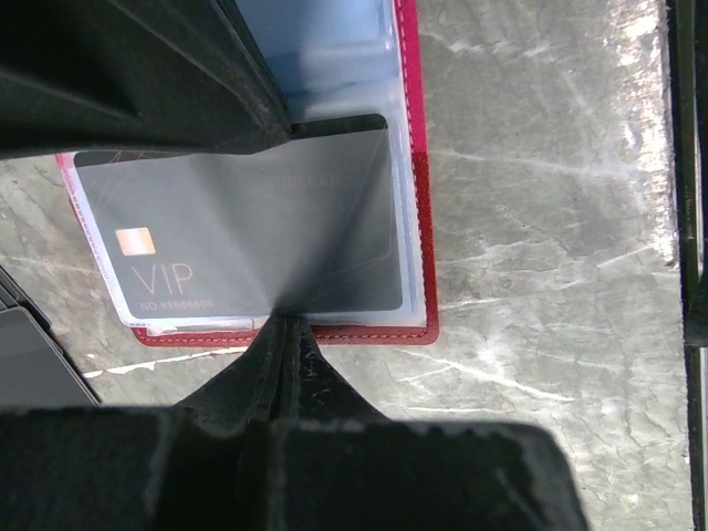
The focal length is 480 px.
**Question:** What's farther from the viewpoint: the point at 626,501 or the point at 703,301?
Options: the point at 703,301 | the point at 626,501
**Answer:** the point at 626,501

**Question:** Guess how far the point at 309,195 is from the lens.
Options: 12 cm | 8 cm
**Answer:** 12 cm

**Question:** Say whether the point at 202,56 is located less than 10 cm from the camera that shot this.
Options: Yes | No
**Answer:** Yes

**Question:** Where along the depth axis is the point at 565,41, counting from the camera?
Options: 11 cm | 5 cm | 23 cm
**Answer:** 11 cm

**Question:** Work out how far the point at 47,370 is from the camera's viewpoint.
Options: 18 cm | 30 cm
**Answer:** 18 cm

